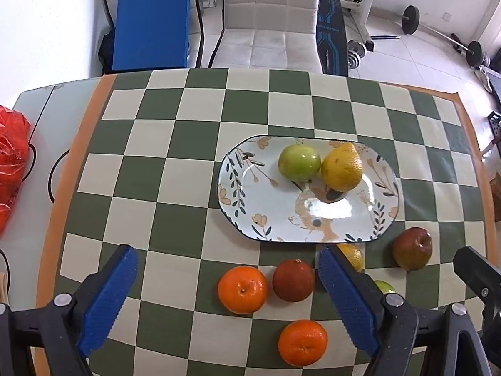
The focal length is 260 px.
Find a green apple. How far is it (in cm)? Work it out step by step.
Position in the image: (299, 162)
Endpoints: (280, 153), (318, 171)
Size in pixels = sqrt((318 - 280)^2 + (171 - 153)^2) = 42 px
Real size ≈ 5.7 cm
Depth = focal length * real size / size in pixels = 260 * 5.7 / 42 = 35.3 cm
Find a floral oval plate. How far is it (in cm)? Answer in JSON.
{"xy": [241, 193], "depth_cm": 36.2}
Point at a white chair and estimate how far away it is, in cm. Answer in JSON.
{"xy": [268, 14], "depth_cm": 89.0}
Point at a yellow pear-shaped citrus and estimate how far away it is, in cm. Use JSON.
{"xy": [342, 167], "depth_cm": 31.1}
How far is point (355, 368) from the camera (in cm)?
25.4
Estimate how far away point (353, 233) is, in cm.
32.0
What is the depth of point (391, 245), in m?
0.32
